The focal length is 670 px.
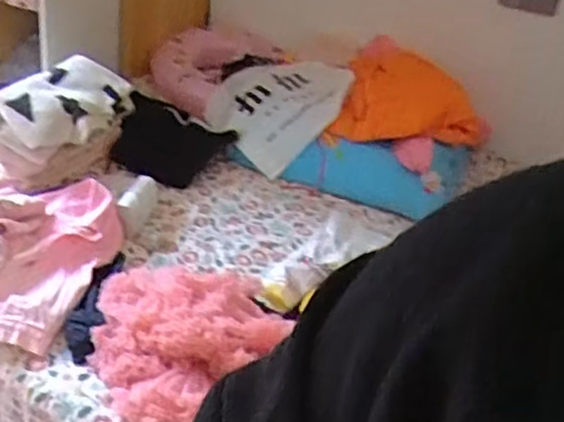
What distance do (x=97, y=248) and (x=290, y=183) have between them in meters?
0.60

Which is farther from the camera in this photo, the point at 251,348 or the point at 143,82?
the point at 143,82

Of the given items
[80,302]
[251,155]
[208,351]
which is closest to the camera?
[208,351]

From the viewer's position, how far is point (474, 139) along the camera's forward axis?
6.300 ft

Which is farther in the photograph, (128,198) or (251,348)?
(128,198)

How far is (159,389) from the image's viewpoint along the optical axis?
3.545 feet

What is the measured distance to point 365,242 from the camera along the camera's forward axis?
5.532 feet

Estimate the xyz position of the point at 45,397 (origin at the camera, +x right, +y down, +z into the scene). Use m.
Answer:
(-0.403, 0.320, 1.134)

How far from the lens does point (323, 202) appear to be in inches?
69.68

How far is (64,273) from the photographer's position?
1287mm

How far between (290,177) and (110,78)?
545 mm

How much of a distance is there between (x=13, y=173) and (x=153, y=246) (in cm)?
36.6

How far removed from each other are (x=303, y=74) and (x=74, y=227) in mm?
897

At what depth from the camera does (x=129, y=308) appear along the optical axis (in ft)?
3.88

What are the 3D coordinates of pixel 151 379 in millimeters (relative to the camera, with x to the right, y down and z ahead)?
(-218, 283, 1118)

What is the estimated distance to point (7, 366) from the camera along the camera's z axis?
1.15 meters

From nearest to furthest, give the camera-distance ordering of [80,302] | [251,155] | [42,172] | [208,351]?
[208,351] < [80,302] < [42,172] < [251,155]

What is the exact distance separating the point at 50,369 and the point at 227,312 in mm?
324

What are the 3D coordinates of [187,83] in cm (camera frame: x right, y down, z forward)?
(-28.5, -38.4, 200.3)

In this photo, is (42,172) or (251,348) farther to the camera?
(42,172)

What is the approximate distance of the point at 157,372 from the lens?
44.26 inches

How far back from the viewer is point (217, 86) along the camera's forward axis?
2.00 metres

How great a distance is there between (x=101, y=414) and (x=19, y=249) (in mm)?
382
